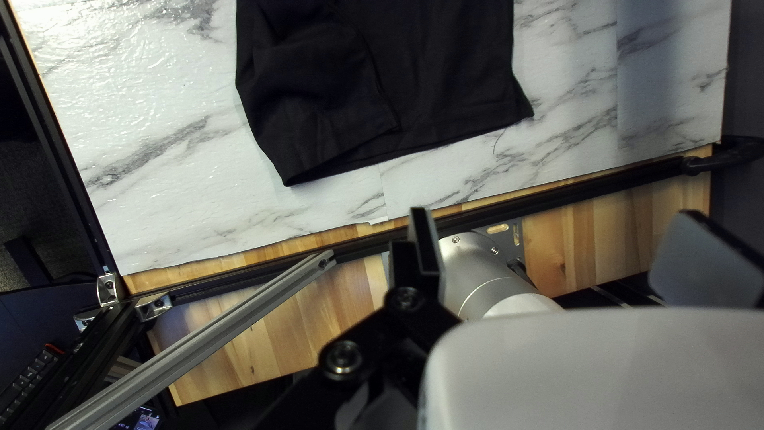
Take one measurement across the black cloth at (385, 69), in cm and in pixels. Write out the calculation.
Real span ~ 30.1 cm
Edges: (241, 97), (511, 46)
Apparent span = sqrt((511 - 241)**2 + (97 - 46)**2) = 275 px
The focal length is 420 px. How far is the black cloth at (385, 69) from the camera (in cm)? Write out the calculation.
Distance from the camera = focal length * real span / apparent span = 420 * 30.1 / 275 = 46.0 cm
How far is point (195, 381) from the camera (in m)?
0.522
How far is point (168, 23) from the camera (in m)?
0.407
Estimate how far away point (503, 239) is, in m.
0.539
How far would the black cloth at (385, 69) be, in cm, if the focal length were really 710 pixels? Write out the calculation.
Distance from the camera = focal length * real span / apparent span = 710 * 30.1 / 275 = 77.7 cm
